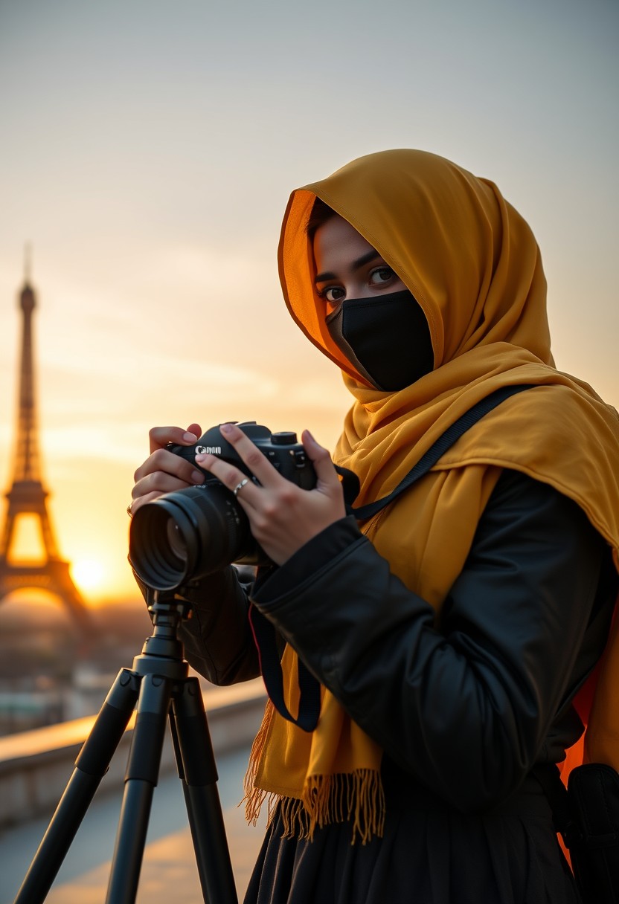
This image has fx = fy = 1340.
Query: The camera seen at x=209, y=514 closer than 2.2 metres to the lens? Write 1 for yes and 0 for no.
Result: 1
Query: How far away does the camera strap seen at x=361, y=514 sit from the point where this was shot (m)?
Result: About 1.23 metres.
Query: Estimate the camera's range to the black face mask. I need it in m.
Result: About 1.36 metres.
